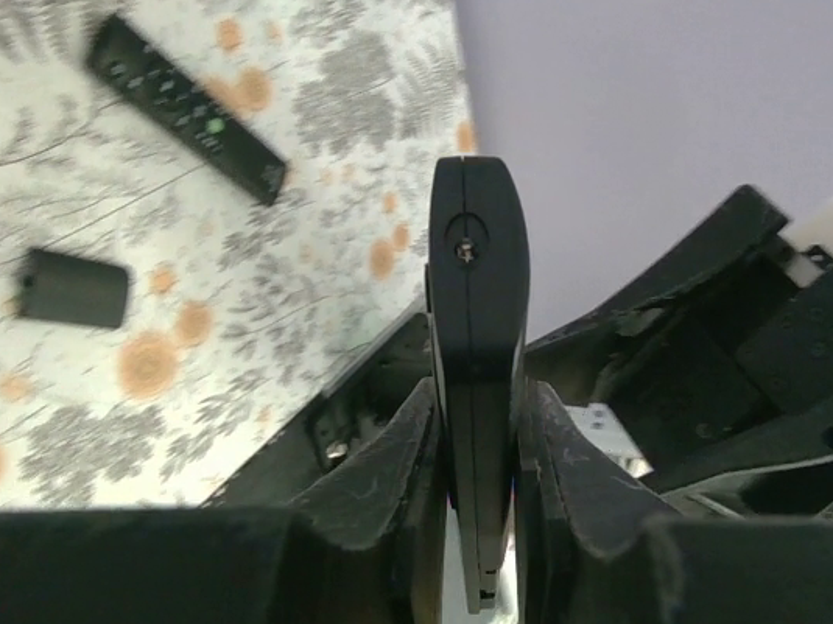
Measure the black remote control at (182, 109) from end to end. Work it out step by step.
Real size ≈ 14.9 cm
Edge pixels: (95, 34), (278, 192)
Size in the image = √((278 - 95)² + (192 - 34)²) = 242 px
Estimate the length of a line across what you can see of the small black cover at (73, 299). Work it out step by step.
Real size ≈ 3.5 cm
Edge pixels: (70, 322), (79, 259)
Size in the image = √((79 - 70)² + (322 - 259)²) = 64 px
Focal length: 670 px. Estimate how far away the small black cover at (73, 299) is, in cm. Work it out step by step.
Distance from the camera = focal length × real size / size in the image = 670 × 3.5 / 64 = 36.6 cm
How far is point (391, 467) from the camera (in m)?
0.091
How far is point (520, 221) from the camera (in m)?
0.096
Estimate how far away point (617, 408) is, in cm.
26.2
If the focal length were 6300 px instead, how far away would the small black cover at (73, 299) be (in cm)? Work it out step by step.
Distance from the camera = focal length × real size / size in the image = 6300 × 3.5 / 64 = 344.5 cm
